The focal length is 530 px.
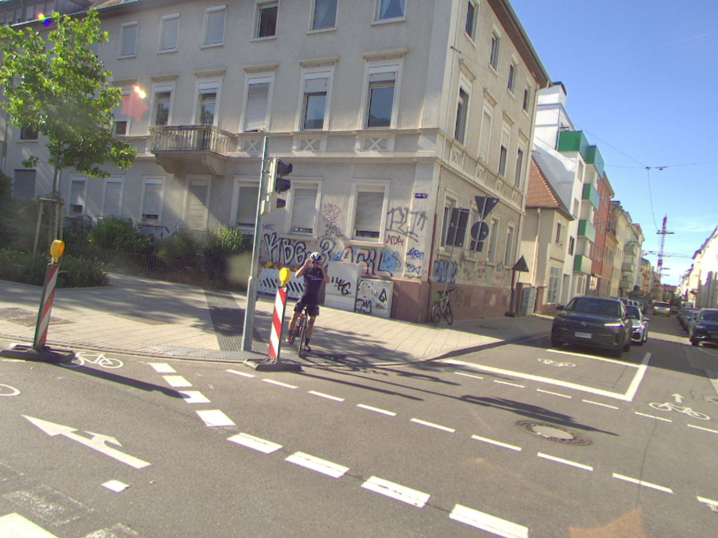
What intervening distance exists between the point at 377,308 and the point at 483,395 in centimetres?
930

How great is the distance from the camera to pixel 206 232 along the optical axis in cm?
2075

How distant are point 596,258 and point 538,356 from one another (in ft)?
159

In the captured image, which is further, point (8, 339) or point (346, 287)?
point (346, 287)

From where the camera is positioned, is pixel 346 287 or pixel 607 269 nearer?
pixel 346 287

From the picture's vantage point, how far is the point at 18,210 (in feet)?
72.5

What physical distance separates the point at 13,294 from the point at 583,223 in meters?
41.6

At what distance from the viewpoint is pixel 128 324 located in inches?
381

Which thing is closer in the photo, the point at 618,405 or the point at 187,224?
the point at 618,405

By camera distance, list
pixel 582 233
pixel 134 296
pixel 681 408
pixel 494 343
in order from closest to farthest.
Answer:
pixel 681 408 < pixel 134 296 < pixel 494 343 < pixel 582 233

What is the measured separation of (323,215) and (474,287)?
23.5ft

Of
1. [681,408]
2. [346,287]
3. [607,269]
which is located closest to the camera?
[681,408]

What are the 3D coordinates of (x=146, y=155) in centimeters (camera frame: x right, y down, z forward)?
(-933, -483, 2241)

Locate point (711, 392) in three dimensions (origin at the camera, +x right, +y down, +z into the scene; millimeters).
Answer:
(7401, 2509, 11950)

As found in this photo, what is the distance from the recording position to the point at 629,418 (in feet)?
26.2

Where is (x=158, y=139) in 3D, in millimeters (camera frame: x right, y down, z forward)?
(-8611, -5392, 22010)

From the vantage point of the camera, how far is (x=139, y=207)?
22511 mm

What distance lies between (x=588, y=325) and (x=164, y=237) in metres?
16.2

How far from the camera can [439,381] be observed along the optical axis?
868 centimetres

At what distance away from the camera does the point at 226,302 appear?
592 inches

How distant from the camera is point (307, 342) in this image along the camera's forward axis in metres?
9.62

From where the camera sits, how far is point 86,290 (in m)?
13.7

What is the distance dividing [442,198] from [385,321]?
471 cm
